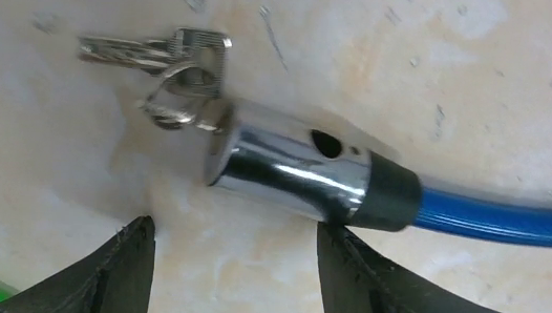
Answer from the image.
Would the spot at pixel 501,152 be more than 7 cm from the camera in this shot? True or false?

True.

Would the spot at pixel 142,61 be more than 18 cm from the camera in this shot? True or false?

False.

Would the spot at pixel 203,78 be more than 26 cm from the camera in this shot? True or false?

False.

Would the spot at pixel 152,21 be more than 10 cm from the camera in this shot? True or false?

True.

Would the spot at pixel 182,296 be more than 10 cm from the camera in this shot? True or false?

True.

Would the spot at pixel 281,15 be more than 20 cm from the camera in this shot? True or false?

False.

